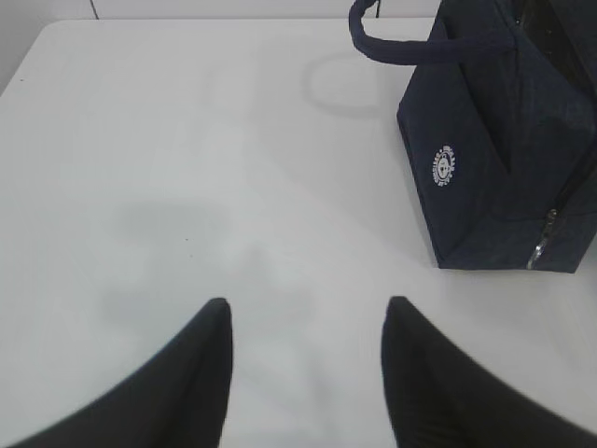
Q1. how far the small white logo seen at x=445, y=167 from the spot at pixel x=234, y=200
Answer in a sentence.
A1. I'd say 20.7 cm.

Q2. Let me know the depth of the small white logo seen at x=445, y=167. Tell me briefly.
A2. Around 40.3 cm.

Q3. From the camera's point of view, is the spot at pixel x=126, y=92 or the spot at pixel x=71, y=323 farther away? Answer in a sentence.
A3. The spot at pixel x=126, y=92 is farther.

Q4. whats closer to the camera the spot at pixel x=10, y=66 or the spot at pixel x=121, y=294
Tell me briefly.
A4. Closer: the spot at pixel x=121, y=294

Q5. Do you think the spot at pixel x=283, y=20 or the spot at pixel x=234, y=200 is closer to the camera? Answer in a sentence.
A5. The spot at pixel x=234, y=200 is nearer the lens.

